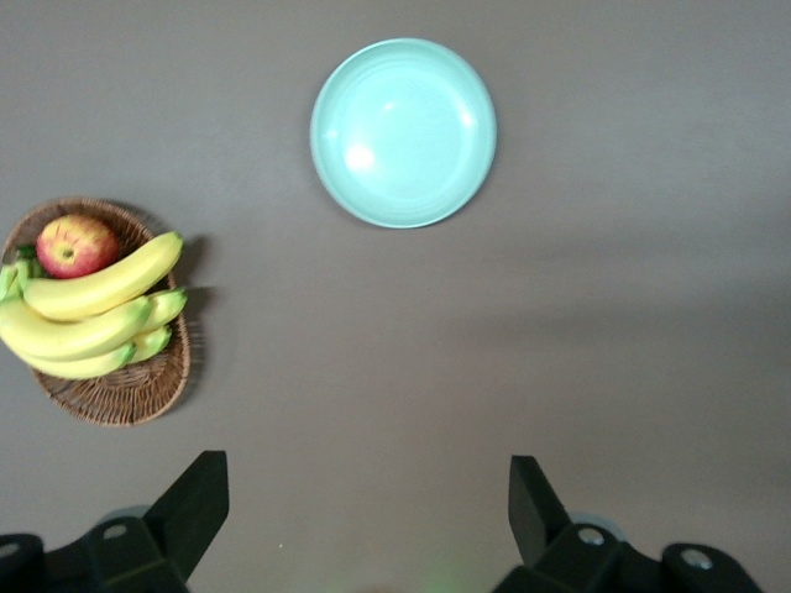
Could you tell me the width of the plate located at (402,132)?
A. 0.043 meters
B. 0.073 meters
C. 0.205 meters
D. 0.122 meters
C.
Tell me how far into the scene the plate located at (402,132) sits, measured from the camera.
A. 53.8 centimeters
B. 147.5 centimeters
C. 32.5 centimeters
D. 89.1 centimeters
A.
